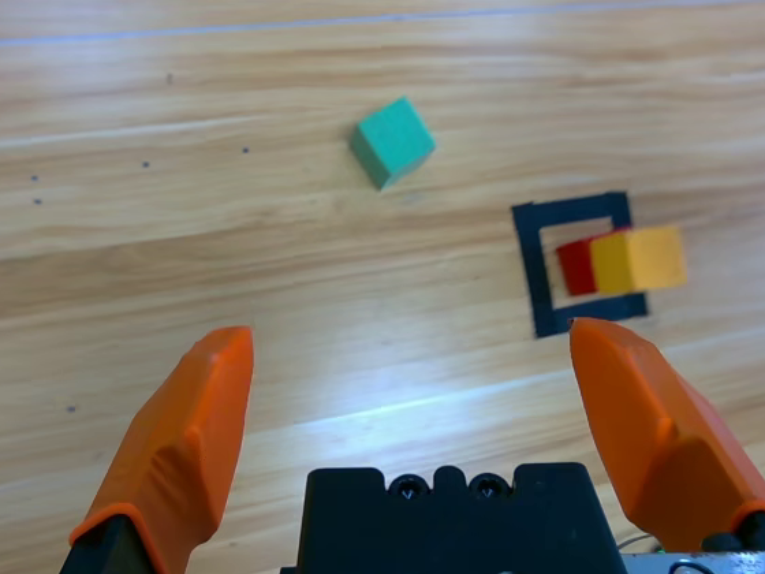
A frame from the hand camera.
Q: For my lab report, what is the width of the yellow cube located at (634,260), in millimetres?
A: 39 millimetres
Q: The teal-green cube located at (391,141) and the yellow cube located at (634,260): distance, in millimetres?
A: 174 millimetres
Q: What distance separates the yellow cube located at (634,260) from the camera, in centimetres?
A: 33.9 centimetres
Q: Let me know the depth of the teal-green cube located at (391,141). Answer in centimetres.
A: 35.4 centimetres
